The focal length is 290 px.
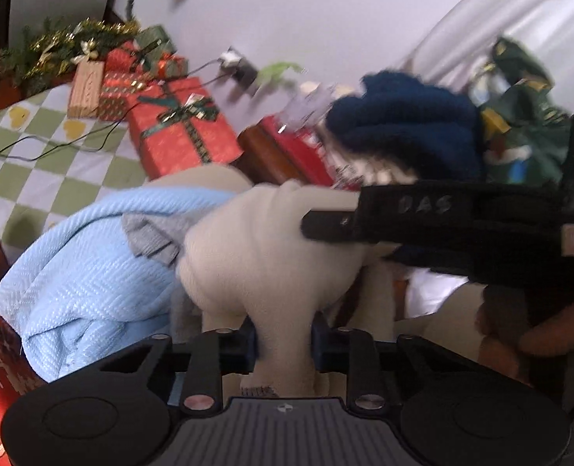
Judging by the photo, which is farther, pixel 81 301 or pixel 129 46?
pixel 129 46

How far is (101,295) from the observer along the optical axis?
7.22 inches

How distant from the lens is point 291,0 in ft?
2.05

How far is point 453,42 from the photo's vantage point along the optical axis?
41.2cm

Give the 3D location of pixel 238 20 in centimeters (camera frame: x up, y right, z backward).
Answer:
(67.9, -15.2, -74.4)

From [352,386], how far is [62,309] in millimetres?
217

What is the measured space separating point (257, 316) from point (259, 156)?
1.096 feet

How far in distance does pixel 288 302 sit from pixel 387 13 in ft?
2.41

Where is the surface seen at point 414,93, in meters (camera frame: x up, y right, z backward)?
(0.197, 0.178, -0.350)

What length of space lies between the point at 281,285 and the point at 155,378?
0.07 m

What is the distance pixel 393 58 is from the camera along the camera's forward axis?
597mm

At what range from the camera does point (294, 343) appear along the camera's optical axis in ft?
0.39

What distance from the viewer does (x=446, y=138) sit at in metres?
0.34

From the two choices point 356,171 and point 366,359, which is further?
point 356,171

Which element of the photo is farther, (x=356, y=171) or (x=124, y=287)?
(x=356, y=171)

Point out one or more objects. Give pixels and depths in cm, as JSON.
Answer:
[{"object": "light blue knit garment", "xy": [83, 274], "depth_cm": 18.5}, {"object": "thick cream fleece garment", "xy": [263, 251], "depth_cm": 13.4}, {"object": "grey cuff", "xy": [153, 235], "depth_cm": 21.6}]

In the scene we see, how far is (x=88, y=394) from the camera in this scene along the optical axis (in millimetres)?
52

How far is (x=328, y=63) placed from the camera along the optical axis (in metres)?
0.70
